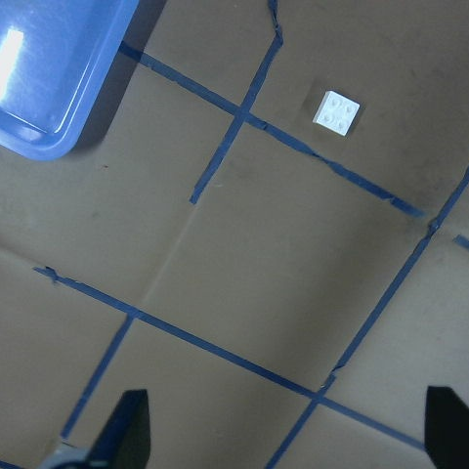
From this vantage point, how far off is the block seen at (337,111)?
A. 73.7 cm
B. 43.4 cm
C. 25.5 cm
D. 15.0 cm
B

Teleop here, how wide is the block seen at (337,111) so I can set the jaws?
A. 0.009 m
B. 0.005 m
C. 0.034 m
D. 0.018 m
C

